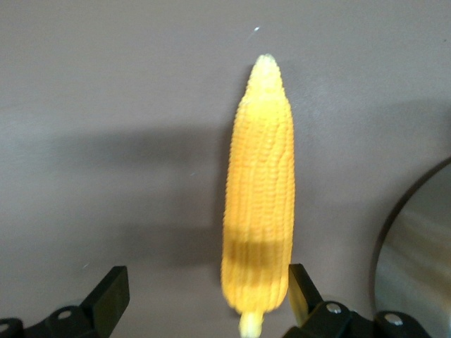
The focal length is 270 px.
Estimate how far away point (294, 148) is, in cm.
21.4
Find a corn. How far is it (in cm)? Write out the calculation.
Position in the image: (258, 197)
Opposite edges: (225, 194), (295, 198)
Apparent span = sqrt((295 - 225)^2 + (198 - 194)^2) = 70 px
Physical span: about 4.6 cm
Distance from the camera = focal length * physical span / apparent span = 270 * 4.6 / 70 = 17.7 cm
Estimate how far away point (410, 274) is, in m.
0.180
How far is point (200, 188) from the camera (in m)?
0.219
